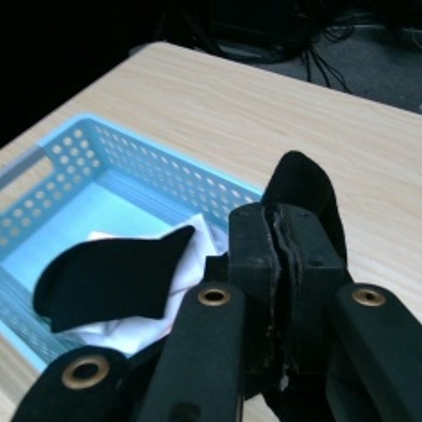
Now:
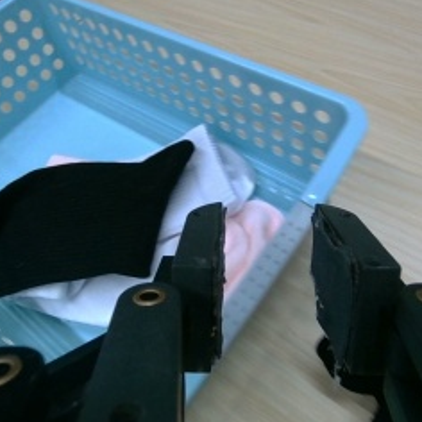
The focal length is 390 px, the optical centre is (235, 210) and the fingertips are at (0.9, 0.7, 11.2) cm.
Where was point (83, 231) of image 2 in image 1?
[118, 286]
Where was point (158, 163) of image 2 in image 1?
[170, 240]
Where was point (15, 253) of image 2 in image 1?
[70, 301]
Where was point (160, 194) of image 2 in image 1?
[171, 261]
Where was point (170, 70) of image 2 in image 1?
[179, 175]
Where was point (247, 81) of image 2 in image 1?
[230, 188]
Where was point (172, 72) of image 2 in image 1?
[180, 177]
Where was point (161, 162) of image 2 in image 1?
[172, 240]
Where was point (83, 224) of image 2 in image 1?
[118, 282]
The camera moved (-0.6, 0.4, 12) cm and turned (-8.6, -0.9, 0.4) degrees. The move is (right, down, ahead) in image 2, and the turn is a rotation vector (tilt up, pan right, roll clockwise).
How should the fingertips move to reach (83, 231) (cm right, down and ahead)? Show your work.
Same point in image 1: (118, 286)
Lens distortion: small
Without the rotation = (118, 286) rotated by (8.6, 0.9, -0.4) degrees = (127, 227)
Disparity in x = 127 − 83 = 44 px
Pixels from centre = 127 − 235 = -108 px
Depth = (focal length × move right − pixels from centre × move ahead) ÷ disparity = (390 × (-0.6) − (-108) × 12) ÷ 44 = (-234 − (-1296)) ÷ 44 = 1062 ÷ 44 = 24.1 cm
Right of the camera = (x − centre x) × depth ÷ focal length = (83 − 235) × 24.1 ÷ 390 = -9.4 cm
Down from the camera = (y − centre y) × depth ÷ focal length = (231 − 210) × 24.1 ÷ 390 = 1.3 cm
From the fingertips = (right, down, depth) − fingertips = (-9.4, 1.3, 24.1) − (0.9, 0.7, 11.2) = (-10.3, 0.6, 12.9) cm
If I closed now, would that point be between the fingertips? no
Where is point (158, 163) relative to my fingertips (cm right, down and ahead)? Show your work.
Same point in image 1: (170, 240)
Lens distortion: small
Without the rotation = (170, 240) rotated by (8.6, 0.9, -0.4) degrees = (176, 182)
Disparity in y = 182 − 163 = 19 px
Pixels from centre = 182 − 210 = -28 px
Depth = (focal length × move down − pixels from centre × move ahead) ÷ disparity = (390 × 0.4 − (-28) × 12) ÷ 19 = (156 − (-336)) ÷ 19 = 492 ÷ 19 = 25.9 cm
Right of the camera = (x − centre x) × depth ÷ focal length = (158 − 235) × 25.9 ÷ 390 = -5.1 cm
Down from the camera = (y − centre y) × depth ÷ focal length = (163 − 210) × 25.9 ÷ 390 = -3.1 cm
From the fingertips = (right, down, depth) − fingertips = (-5.1, -3.1, 25.9) − (0.9, 0.7, 11.2) = (-6.0, -3.8, 14.7) cm
If I closed now, would that point be between the fingertips? no
